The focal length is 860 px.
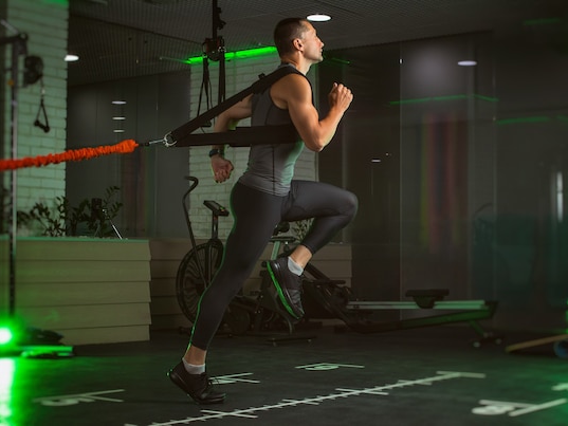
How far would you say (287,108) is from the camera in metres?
2.96

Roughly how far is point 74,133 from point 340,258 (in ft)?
9.07

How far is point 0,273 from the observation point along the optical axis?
5483mm

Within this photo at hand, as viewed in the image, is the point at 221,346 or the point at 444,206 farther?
the point at 444,206

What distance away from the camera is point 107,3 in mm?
6726

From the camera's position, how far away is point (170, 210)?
313 inches

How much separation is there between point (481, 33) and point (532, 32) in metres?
0.84

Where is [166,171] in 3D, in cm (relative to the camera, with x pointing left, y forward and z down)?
(110, 799, -38)

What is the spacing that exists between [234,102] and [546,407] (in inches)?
70.4

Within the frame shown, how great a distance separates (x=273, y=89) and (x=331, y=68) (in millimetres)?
5790

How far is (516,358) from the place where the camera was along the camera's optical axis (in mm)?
5344

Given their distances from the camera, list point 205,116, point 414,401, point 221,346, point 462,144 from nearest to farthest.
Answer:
point 205,116, point 414,401, point 221,346, point 462,144

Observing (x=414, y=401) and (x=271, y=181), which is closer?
(x=271, y=181)

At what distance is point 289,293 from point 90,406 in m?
1.04

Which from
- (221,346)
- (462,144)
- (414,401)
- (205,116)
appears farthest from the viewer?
(462,144)

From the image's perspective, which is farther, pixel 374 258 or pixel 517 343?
pixel 374 258

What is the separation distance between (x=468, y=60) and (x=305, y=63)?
5336 mm

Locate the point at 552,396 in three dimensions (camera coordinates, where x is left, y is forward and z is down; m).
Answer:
(-1.18, 3.78, 0.81)

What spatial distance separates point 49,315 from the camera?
5823 mm

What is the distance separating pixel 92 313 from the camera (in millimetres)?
6109

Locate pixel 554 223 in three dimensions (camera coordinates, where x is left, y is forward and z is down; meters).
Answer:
(-2.60, 8.23, 0.10)

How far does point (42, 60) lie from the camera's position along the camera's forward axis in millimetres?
6385

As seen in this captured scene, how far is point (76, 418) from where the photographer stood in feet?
10.4
